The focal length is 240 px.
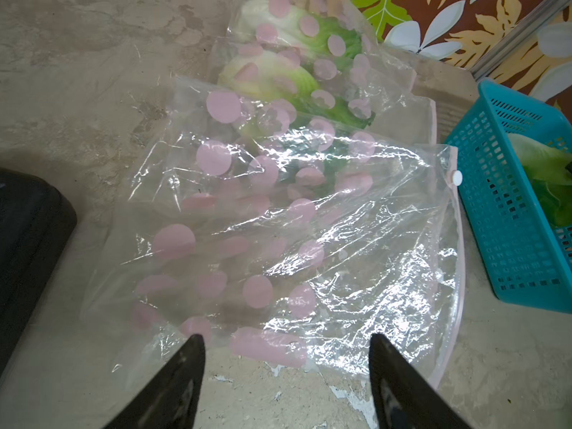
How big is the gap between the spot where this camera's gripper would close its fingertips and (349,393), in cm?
20.5

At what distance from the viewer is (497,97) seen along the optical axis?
402 millimetres

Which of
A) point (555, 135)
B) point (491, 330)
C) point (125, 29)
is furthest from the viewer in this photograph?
point (555, 135)

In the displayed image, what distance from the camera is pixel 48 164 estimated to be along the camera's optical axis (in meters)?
0.228

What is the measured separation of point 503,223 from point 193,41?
51.3 centimetres

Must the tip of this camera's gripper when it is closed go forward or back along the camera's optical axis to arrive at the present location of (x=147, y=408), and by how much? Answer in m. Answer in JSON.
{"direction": "back", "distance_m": 0.034}

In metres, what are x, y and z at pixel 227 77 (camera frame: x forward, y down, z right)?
(0.237, -0.127, -0.058)

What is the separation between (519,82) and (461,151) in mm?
416

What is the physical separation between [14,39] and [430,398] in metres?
0.438

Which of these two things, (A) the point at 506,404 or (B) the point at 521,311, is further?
(B) the point at 521,311

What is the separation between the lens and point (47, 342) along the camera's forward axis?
0.186 metres

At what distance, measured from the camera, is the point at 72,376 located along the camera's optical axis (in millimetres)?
185

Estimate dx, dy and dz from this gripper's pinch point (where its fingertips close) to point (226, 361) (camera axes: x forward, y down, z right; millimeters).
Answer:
(125, 76, -56)

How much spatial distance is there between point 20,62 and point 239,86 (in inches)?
9.26

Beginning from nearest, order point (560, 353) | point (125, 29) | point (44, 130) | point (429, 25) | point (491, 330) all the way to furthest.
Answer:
point (44, 130)
point (125, 29)
point (491, 330)
point (560, 353)
point (429, 25)

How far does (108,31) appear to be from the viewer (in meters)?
0.299

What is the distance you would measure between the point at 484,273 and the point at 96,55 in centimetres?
60.9

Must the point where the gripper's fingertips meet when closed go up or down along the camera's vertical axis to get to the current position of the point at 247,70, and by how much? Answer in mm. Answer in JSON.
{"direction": "up", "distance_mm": 180}

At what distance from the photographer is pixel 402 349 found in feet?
0.701

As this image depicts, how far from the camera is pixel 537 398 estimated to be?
330 mm

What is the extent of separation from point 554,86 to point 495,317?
56.3cm

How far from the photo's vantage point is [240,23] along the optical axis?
0.288 meters

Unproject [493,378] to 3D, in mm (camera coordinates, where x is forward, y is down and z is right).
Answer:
(315, 204, 276)

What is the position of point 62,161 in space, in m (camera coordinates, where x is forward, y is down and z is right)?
(0.232, -0.047, -0.213)

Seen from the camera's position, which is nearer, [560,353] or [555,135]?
[560,353]

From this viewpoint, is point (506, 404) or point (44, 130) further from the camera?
point (506, 404)

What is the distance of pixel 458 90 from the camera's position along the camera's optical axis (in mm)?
573
